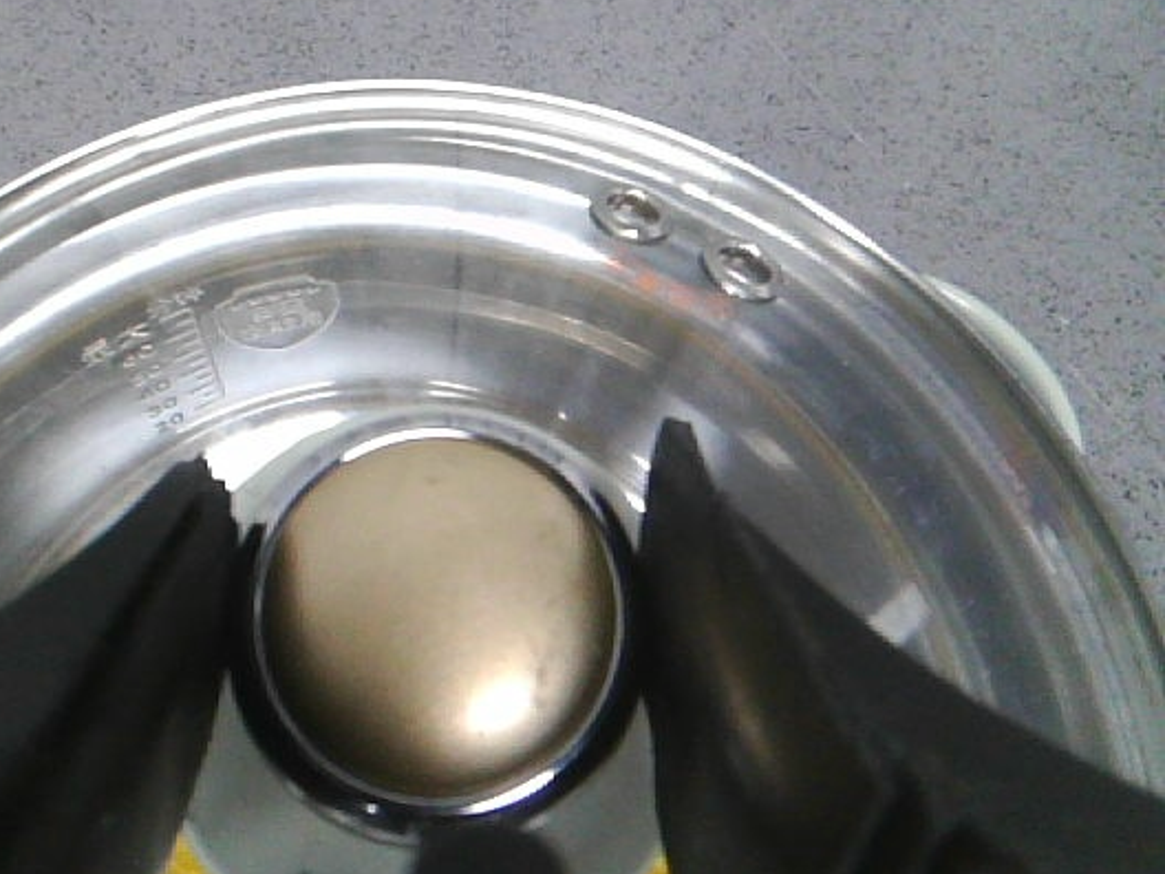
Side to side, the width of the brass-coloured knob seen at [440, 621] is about 3.5 cm.
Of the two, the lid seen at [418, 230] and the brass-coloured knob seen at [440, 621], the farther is the lid.
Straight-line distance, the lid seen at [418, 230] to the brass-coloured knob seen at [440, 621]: 7.1 cm.
